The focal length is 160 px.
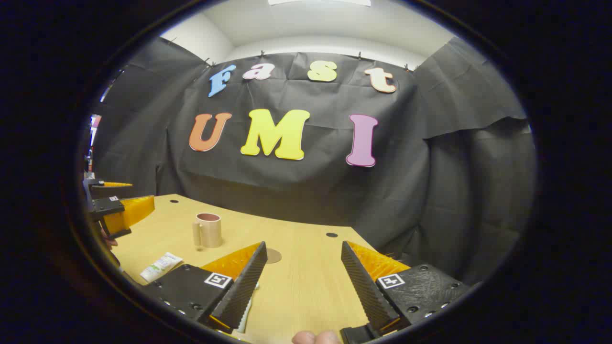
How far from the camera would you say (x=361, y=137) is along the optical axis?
72.1 centimetres

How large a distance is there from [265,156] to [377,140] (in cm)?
59.5

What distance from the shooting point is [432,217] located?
0.590 m

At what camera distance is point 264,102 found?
0.818 m

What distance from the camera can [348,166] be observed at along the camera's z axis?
733mm

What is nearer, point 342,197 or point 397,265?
point 397,265

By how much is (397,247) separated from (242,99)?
143.0 centimetres

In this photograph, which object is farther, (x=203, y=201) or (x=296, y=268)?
(x=203, y=201)

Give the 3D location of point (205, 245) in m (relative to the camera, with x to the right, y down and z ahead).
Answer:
(-0.296, 0.225, 0.323)

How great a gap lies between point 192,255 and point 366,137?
35.28 inches

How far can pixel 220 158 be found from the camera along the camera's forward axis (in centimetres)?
77.8

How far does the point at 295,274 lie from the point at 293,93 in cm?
100.5

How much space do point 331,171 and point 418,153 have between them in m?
0.528

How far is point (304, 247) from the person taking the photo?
1.606 feet

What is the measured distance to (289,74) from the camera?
82.9 cm

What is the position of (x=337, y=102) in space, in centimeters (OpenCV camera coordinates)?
(16.9, -49.0, 78.1)

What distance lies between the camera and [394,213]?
70.3 cm

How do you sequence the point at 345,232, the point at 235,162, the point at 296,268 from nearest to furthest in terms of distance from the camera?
1. the point at 296,268
2. the point at 345,232
3. the point at 235,162

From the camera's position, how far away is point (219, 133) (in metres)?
0.809

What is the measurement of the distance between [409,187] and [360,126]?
1.484 ft

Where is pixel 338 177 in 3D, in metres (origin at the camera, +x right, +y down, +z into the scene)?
(0.148, 0.004, 0.741)

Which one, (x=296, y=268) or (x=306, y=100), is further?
(x=306, y=100)

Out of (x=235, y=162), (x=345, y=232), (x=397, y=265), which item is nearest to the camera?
(x=397, y=265)
